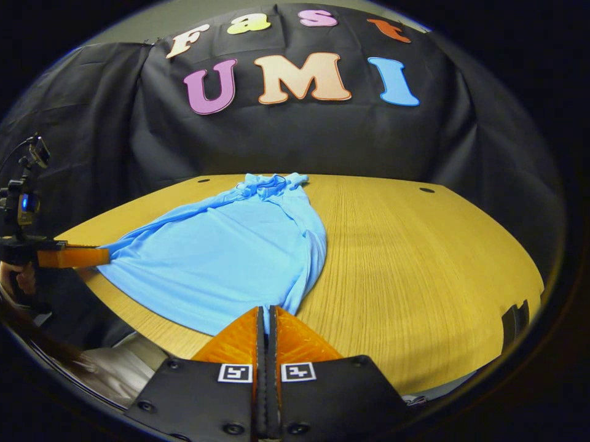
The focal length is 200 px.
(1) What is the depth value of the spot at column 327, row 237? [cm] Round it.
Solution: The depth is 29 cm.
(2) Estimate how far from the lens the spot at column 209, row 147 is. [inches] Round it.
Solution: Estimated at 31 in.
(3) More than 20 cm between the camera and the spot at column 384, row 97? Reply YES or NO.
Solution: YES
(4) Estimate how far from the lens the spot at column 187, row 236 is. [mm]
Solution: Around 294 mm.
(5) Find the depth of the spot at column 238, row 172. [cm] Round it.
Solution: Looks like 83 cm.
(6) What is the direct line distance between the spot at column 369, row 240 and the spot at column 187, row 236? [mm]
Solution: Straight line: 291 mm.
